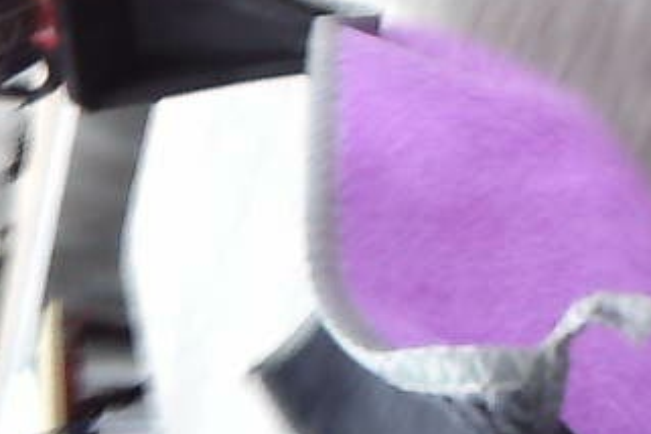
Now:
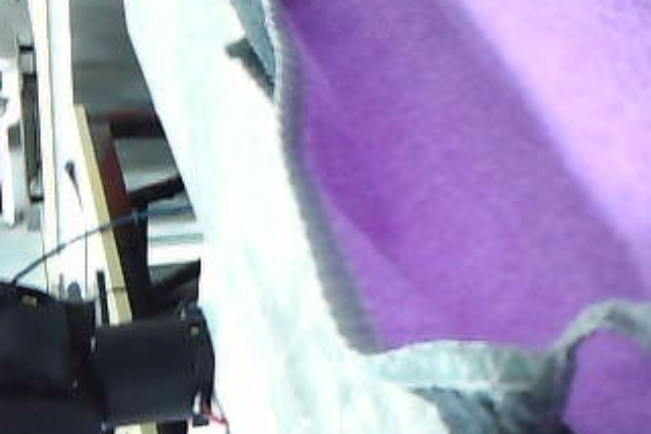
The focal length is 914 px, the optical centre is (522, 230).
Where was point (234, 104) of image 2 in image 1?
[232, 371]
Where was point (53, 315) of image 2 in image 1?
out of view
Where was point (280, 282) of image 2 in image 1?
out of view
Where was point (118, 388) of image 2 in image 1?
out of view
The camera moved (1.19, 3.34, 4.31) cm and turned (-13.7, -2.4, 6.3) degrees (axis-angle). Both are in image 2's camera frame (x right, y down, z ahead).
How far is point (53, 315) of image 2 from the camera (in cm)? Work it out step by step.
Same point in image 1: out of view, so can't triangulate
Estimated depth ≈ 51.2 cm
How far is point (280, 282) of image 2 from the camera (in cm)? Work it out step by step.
Same point in image 1: out of view, so can't triangulate
Estimated depth ≈ 39.0 cm
